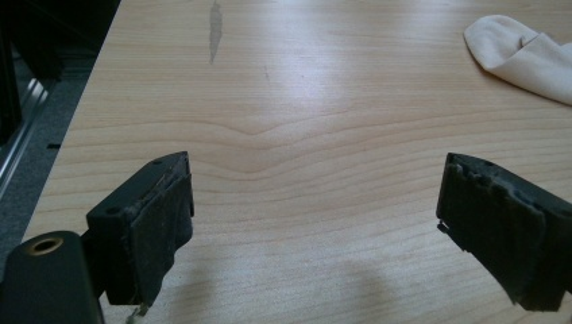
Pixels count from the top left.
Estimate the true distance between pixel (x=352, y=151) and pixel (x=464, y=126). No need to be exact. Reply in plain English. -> Straight line: 3 inches.
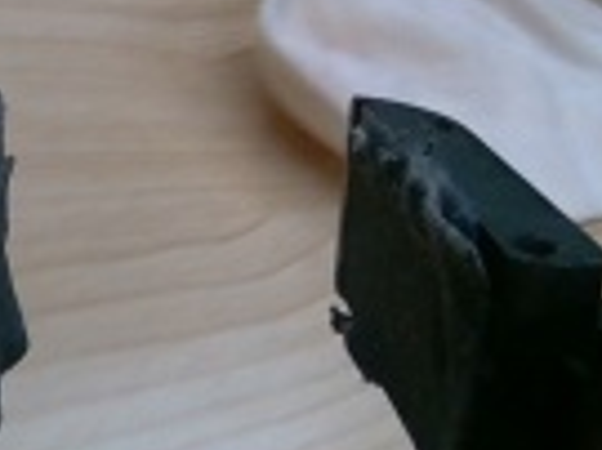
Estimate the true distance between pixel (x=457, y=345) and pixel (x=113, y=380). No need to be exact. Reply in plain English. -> Straight line: 3 inches.
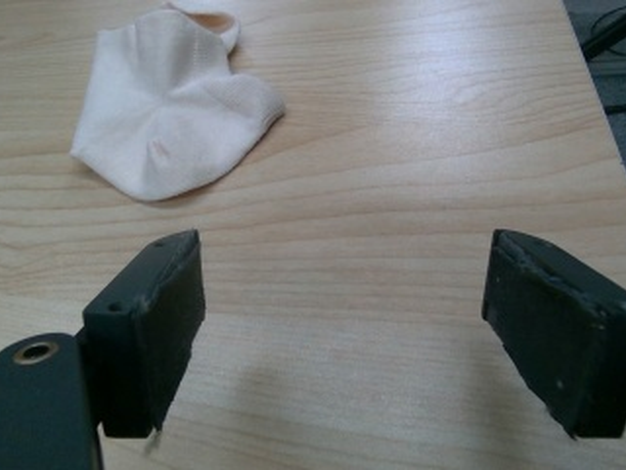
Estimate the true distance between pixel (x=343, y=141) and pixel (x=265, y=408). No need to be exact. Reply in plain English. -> Straight line: 4 inches.
